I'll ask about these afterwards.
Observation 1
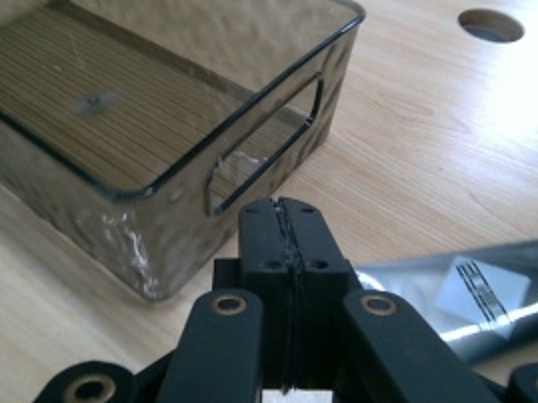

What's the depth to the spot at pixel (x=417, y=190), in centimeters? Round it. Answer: Approximately 24 centimeters
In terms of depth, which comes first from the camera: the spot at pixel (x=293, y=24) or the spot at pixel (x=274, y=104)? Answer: The spot at pixel (x=274, y=104)
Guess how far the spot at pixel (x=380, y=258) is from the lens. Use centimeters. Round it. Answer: Approximately 21 centimeters
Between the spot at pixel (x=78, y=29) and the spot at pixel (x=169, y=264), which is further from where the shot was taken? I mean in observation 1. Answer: The spot at pixel (x=78, y=29)
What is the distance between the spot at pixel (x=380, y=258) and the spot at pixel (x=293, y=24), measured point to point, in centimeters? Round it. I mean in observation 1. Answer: Approximately 13 centimeters
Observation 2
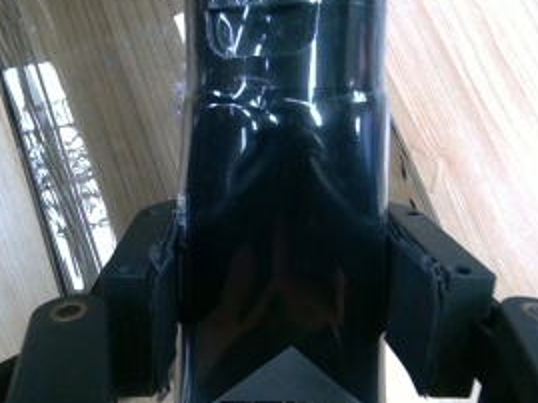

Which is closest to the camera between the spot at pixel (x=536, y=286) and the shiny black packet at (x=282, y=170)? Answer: The shiny black packet at (x=282, y=170)
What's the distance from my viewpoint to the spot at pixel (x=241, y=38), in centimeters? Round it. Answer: Approximately 8 centimeters
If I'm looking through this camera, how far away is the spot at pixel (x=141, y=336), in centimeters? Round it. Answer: Approximately 7 centimeters
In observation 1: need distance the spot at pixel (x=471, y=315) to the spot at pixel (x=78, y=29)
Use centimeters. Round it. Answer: Approximately 31 centimeters
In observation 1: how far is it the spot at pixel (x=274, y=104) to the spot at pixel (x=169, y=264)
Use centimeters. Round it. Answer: Approximately 8 centimeters
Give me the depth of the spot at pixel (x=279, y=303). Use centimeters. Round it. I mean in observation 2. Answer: Approximately 8 centimeters
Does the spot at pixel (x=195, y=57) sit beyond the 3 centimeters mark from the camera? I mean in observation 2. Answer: Yes
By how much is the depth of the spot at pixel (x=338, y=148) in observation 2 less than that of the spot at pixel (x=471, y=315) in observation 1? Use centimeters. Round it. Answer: 10 centimeters
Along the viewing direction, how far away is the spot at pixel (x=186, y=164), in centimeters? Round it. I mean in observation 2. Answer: Approximately 9 centimeters
